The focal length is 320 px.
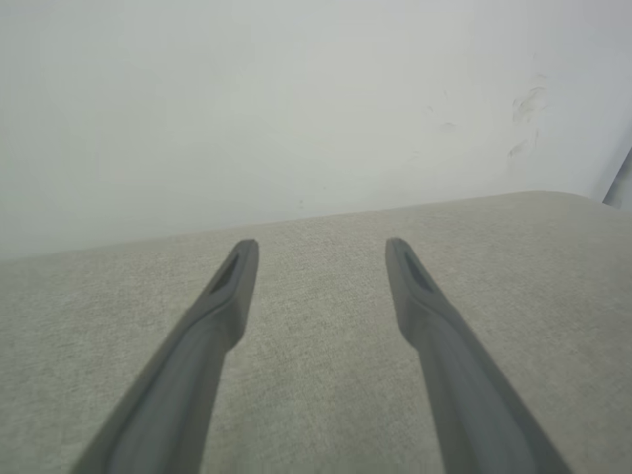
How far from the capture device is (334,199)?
0.540m

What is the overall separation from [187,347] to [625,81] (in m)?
1.032

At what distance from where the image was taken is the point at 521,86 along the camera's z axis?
57.2 cm

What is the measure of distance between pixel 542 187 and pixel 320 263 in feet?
2.427

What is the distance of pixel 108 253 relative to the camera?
0.925 feet

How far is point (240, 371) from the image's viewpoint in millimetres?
175

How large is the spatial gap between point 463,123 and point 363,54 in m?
0.242

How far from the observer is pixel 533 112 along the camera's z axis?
61.6cm

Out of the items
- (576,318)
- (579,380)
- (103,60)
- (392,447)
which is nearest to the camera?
(392,447)

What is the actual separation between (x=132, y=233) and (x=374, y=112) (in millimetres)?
387

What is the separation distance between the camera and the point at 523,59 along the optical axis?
54.4 centimetres

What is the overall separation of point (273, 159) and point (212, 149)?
85 millimetres

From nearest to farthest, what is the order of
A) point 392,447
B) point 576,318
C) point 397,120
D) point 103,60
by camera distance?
point 392,447 → point 576,318 → point 103,60 → point 397,120

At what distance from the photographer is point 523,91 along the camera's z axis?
0.580 meters

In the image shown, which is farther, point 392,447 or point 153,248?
point 153,248

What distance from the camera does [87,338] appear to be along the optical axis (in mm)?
192

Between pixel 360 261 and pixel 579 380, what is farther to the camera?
pixel 360 261

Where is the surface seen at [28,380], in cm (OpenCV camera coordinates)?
(-14.5, 7.2, 16.5)

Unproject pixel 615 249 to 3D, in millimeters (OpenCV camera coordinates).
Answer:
(327, 14, 325)

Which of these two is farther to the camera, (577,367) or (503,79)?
(503,79)

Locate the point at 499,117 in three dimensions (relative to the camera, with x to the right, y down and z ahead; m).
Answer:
(0.351, -0.230, 0.588)

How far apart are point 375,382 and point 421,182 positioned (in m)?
0.490

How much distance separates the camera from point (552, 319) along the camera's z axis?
8.68 inches
